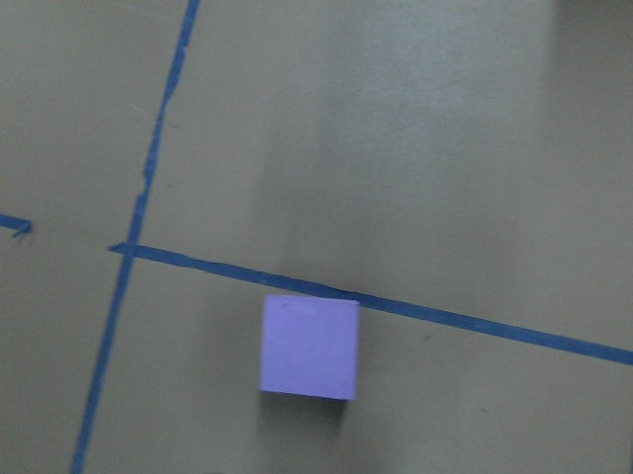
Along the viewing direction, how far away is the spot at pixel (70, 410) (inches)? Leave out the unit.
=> 14.5
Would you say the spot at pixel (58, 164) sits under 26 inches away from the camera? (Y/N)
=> Y
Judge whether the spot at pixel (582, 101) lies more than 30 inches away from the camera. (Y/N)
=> N
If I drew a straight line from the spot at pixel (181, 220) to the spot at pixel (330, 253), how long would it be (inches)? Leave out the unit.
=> 5.0
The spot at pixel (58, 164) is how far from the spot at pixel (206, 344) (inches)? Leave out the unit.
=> 8.0
